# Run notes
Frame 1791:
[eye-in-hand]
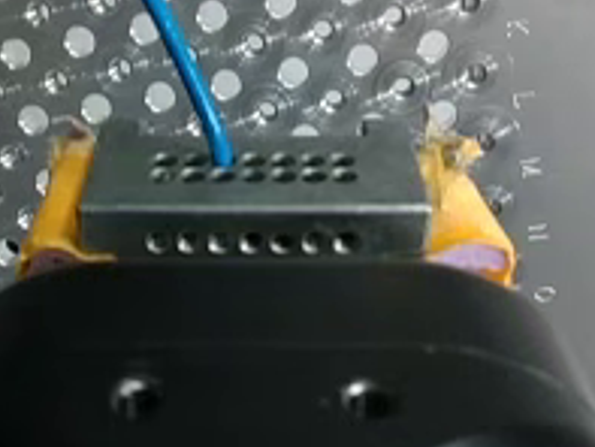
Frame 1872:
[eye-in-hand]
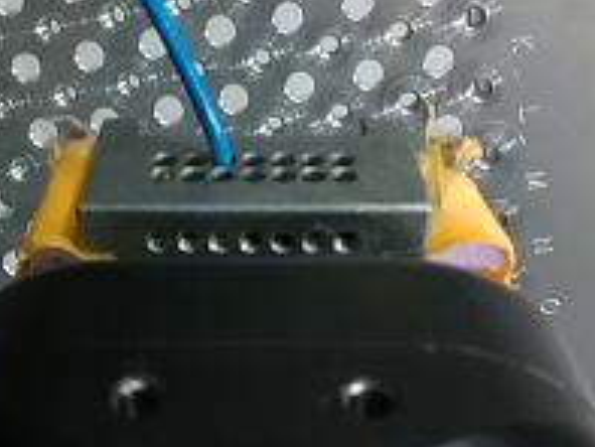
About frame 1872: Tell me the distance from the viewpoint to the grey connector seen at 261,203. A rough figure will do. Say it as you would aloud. eleven centimetres
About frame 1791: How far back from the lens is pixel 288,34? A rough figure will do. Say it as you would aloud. twenty-six centimetres
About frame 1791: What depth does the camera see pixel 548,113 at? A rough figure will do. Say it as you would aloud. twenty-seven centimetres
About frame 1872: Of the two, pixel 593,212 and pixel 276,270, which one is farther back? pixel 593,212
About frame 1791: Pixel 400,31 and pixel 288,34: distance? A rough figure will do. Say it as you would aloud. three centimetres
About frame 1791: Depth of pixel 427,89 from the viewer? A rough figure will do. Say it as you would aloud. twenty-six centimetres
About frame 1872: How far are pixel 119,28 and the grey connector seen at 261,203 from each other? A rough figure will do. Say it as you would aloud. seventeen centimetres
